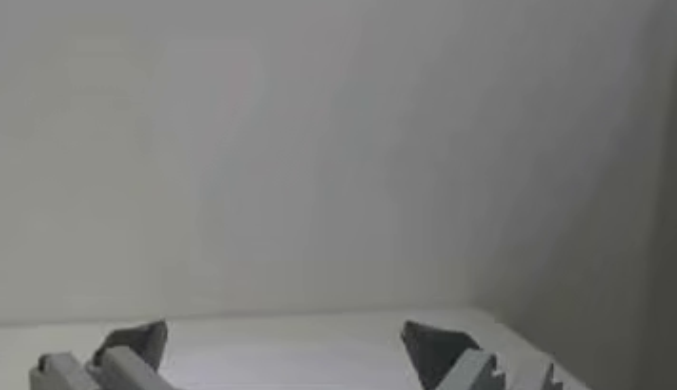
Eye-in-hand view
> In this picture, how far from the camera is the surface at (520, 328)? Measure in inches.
Somewhere near 27.4 in.
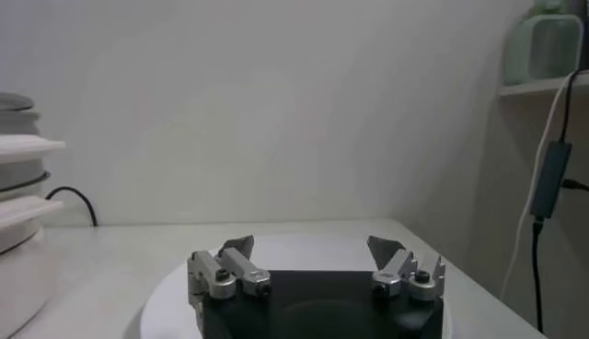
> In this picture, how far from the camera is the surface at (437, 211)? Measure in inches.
Somewhere near 26.1 in.
